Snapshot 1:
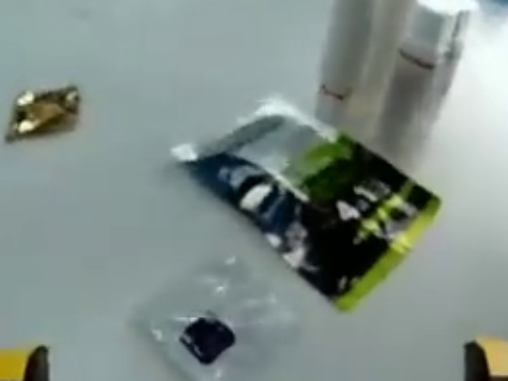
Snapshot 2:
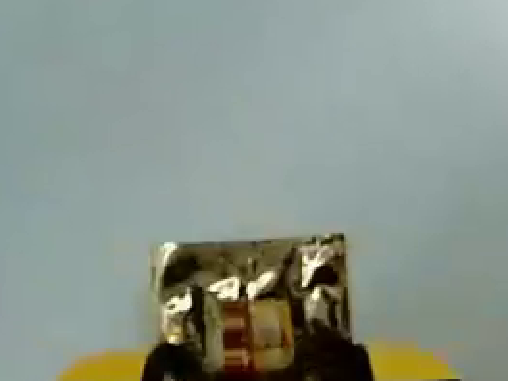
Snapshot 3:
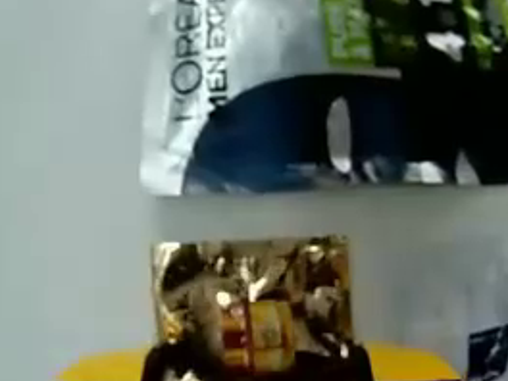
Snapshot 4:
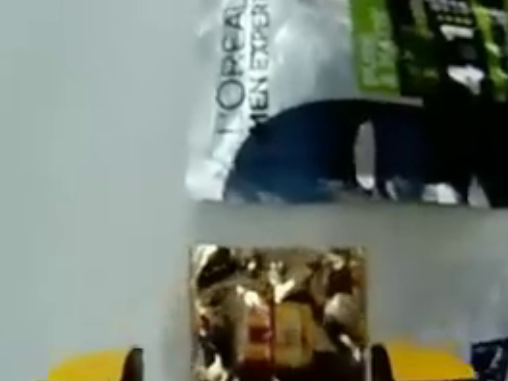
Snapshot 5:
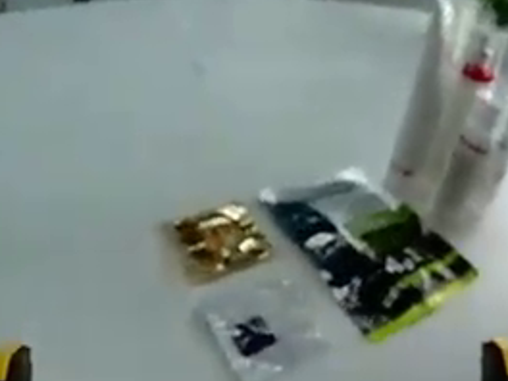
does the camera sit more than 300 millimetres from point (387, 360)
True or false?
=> False.
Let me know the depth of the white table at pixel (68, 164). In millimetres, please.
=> About 346 millimetres.
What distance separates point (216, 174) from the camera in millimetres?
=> About 357 millimetres.
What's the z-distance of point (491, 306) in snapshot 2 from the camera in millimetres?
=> About 127 millimetres.
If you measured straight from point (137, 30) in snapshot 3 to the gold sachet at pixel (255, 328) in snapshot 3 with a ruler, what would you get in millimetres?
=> About 113 millimetres.
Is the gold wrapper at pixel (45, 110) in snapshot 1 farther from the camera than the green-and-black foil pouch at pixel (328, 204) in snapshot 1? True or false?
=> True.
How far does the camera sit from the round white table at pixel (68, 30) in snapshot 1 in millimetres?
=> About 414 millimetres.
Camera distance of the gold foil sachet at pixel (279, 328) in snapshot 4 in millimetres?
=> About 139 millimetres.
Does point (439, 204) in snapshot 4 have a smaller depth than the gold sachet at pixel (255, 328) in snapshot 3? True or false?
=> False.
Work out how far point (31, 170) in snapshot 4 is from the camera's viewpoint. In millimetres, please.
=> About 152 millimetres.
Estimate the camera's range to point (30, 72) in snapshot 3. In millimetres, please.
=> About 138 millimetres.
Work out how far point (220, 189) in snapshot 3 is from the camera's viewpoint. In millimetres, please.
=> About 130 millimetres.
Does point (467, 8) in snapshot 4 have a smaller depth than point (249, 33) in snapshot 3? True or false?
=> False.
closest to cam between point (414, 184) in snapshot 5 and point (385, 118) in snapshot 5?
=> Point (414, 184) in snapshot 5.
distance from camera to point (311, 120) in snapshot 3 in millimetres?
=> About 133 millimetres.
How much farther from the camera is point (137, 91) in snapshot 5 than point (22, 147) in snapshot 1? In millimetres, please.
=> 213 millimetres.
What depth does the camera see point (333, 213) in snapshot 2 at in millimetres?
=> About 138 millimetres.
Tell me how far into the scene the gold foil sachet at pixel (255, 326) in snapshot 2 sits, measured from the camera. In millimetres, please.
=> About 120 millimetres.
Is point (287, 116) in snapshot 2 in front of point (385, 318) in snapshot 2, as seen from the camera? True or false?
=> False.
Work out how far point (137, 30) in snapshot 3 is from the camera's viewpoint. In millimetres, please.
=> About 141 millimetres.
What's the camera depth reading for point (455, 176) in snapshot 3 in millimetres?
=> About 134 millimetres.
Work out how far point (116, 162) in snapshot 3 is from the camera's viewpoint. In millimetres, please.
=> About 133 millimetres.
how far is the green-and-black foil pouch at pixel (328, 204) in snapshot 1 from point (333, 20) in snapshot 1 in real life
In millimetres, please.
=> About 126 millimetres.
